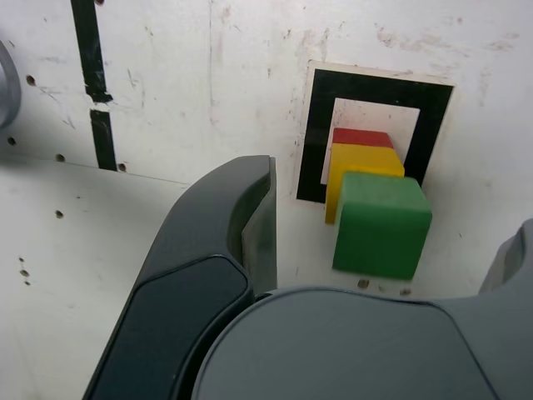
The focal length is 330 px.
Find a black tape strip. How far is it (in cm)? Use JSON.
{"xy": [101, 121], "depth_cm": 28.8}
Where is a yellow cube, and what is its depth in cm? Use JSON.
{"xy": [348, 157], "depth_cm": 19.9}
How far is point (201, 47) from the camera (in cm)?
24.4
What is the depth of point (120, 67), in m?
0.264
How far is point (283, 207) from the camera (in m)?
0.293
